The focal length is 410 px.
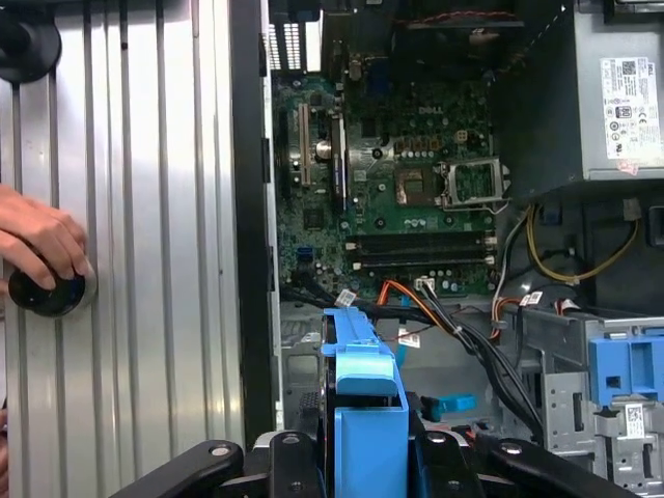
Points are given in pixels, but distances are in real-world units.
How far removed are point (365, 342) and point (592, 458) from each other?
0.889ft

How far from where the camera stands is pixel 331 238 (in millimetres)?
439

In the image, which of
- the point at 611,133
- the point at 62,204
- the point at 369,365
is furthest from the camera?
the point at 62,204

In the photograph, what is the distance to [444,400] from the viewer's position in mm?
269

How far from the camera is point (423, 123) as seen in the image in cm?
44.6

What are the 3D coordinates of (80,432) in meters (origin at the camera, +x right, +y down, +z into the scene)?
(-0.270, 0.194, 0.442)

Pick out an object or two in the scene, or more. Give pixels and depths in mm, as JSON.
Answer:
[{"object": "round black knob", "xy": [43, 295], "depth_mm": 394}, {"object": "disk", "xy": [363, 415], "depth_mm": 113}]

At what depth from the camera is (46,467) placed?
43.9 cm

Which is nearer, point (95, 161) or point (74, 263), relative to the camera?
point (74, 263)

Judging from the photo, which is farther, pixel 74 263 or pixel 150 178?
pixel 150 178

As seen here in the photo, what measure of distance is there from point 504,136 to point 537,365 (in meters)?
0.251

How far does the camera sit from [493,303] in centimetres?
43.1

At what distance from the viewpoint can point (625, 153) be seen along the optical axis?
0.308 meters

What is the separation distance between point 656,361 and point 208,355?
40.2cm

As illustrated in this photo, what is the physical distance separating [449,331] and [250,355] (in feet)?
0.651

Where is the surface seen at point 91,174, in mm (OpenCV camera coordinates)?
(-263, -87, 451)

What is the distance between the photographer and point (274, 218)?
11.31 inches

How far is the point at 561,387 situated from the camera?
298mm
